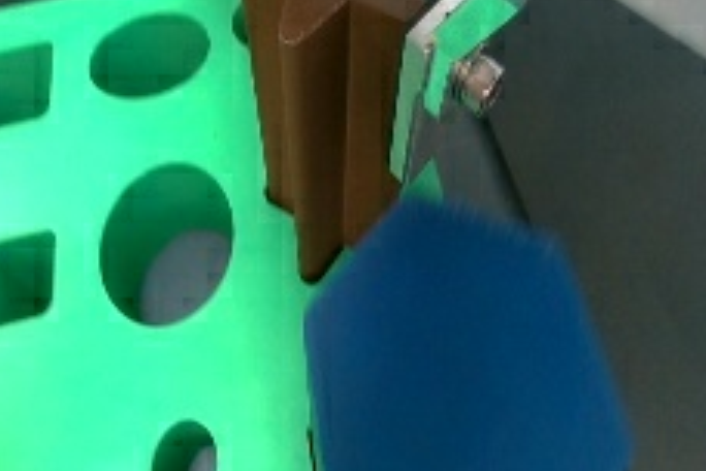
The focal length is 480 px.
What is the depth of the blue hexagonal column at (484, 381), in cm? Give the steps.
Real size ≈ 4.6 cm
Edges: (311, 381), (611, 381)
Size in the image = 611 - 311 = 300 px
Depth = focal length * real size / size in the image = 480 * 4.6 / 300 = 7.4 cm
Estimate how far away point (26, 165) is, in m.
0.204
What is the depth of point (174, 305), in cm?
22.6
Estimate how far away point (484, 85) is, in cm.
10.0
